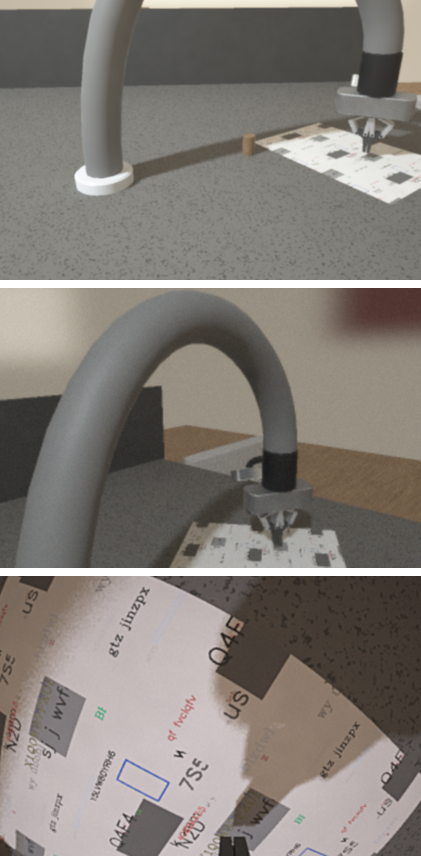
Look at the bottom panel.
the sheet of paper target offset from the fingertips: Left 0.031 m / up 0.051 m / forward 0.015 m.
